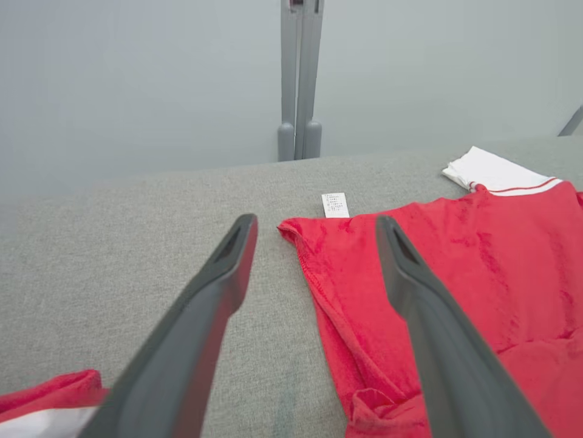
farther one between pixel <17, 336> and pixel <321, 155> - pixel <321, 155>
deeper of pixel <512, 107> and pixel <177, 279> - pixel <512, 107>
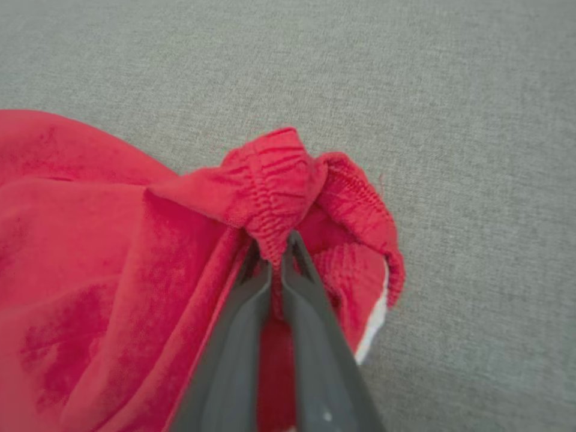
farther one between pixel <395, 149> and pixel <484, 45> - pixel <484, 45>
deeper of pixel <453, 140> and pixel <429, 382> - pixel <453, 140>
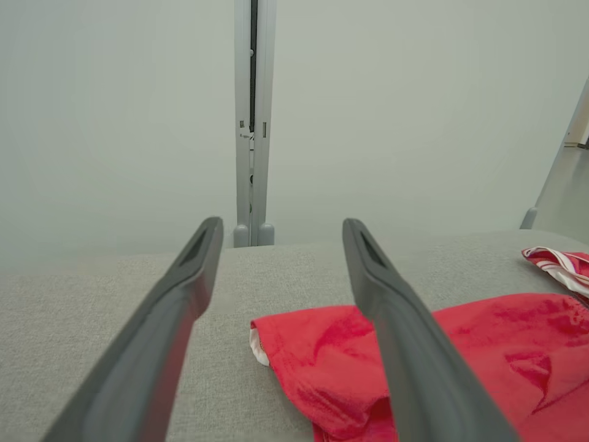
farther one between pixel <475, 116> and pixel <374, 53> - pixel <475, 116>
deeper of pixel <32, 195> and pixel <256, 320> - pixel <32, 195>
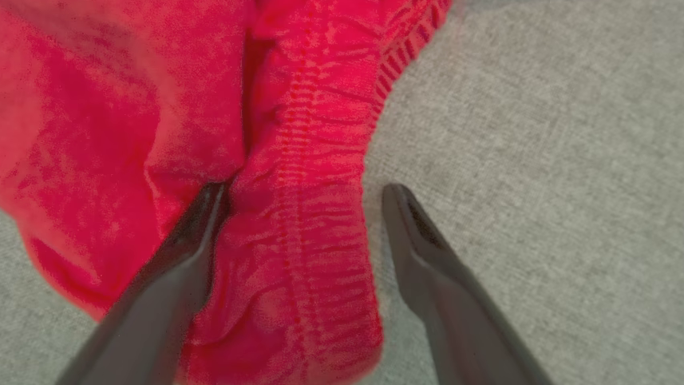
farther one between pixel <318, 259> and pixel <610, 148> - pixel <610, 148>
